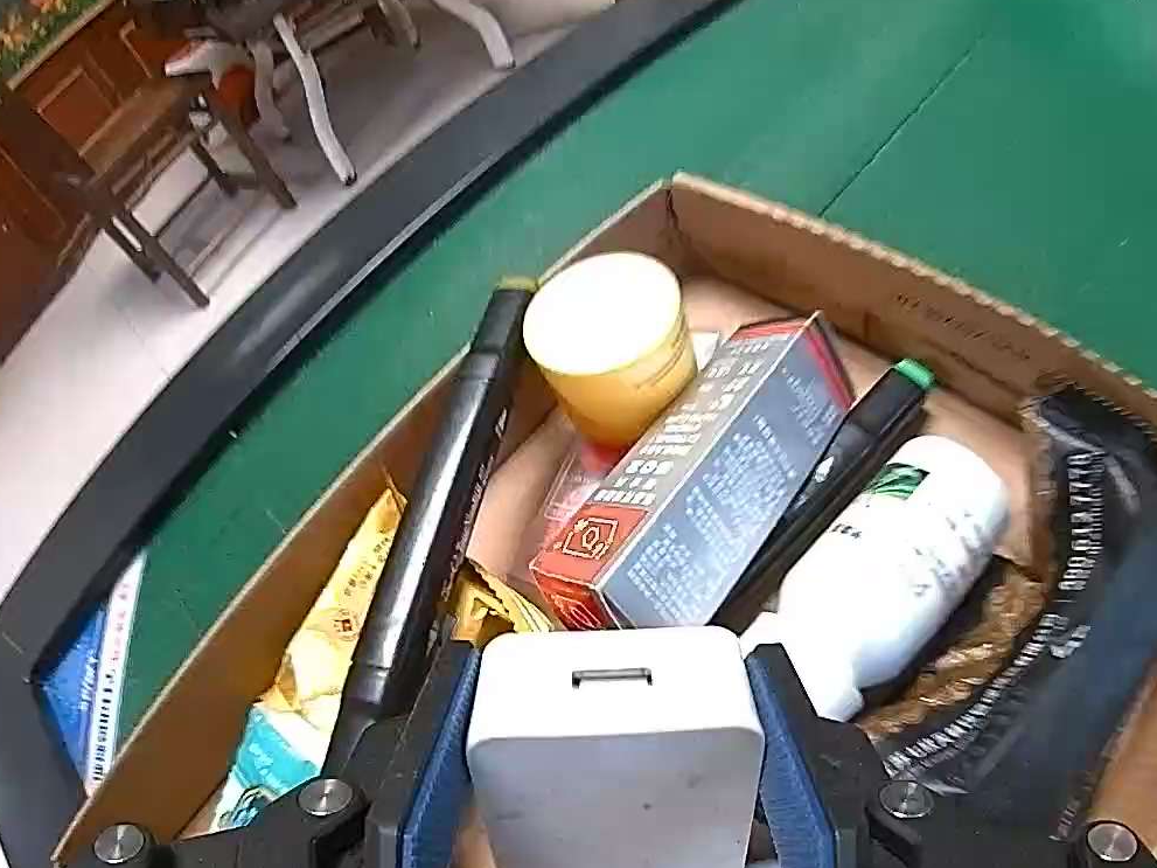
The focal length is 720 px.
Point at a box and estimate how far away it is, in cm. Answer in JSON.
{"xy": [661, 544], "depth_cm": 14.1}
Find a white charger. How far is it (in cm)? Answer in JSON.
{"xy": [615, 750], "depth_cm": 9.6}
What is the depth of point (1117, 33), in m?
0.267
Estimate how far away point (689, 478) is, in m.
0.146
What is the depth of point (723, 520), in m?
0.150
